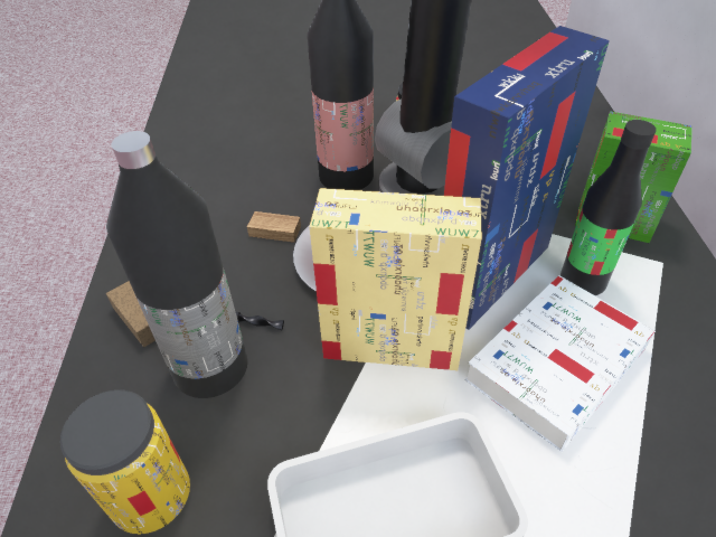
Of the two, the box near 520,152 and the block near 274,226, the one nearest the camera is the box.
The jar near 125,461 has a depth from the camera of forty-seven centimetres.
From the lens, the surface at 226,527 is about fifty-six centimetres away.
The estimated depth of the surface at 514,302 from the camera is seventy-four centimetres.
The z-distance from the camera to the surface at 347,216 is fifty-five centimetres.
Measured from the camera, the surface at 509,135 is fifty-two centimetres away.
The Euclidean distance from the jar near 125,461 to the block near 274,226 measures forty-three centimetres.
